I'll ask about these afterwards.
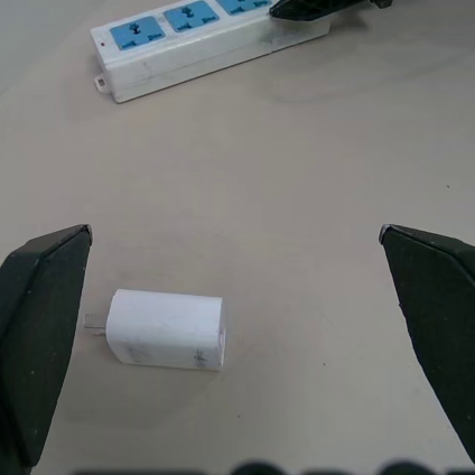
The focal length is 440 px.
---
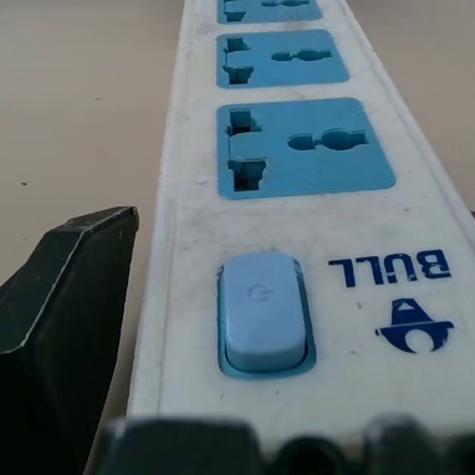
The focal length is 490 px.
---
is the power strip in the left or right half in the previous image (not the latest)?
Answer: Left.
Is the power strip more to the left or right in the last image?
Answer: Right.
